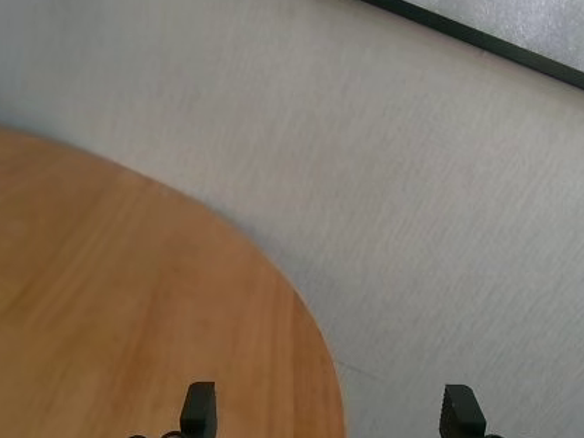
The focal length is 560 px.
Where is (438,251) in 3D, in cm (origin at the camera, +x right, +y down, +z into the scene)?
(14.4, 3.3, 54.3)

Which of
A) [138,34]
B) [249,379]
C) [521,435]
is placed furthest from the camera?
[521,435]

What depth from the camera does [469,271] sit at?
541 mm

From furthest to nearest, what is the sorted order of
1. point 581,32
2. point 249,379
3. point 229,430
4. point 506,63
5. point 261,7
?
point 261,7 → point 506,63 → point 581,32 → point 249,379 → point 229,430

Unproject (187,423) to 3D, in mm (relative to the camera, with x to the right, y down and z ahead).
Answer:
(-28, 55, 147)

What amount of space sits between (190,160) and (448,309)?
306 millimetres

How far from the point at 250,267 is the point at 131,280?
115mm

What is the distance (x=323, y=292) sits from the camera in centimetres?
59.1

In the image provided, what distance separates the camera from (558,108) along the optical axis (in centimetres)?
47.2

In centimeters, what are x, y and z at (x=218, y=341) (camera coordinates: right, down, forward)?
(-5.3, 8.9, 39.5)

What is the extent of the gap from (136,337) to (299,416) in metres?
0.121

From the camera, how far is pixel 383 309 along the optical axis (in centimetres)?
57.9

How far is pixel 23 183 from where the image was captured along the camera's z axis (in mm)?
502

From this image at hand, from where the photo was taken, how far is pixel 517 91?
47.6 cm

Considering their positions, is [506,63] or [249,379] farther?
[506,63]

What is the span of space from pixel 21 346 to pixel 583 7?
1.514ft

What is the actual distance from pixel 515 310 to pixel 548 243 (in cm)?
7.6

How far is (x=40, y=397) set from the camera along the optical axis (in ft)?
0.992

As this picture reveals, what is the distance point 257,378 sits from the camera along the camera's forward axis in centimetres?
37.3

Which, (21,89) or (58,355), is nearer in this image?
(58,355)

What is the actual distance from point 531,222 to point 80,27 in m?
0.476

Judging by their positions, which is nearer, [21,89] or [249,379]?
[249,379]

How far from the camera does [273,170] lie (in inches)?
22.07
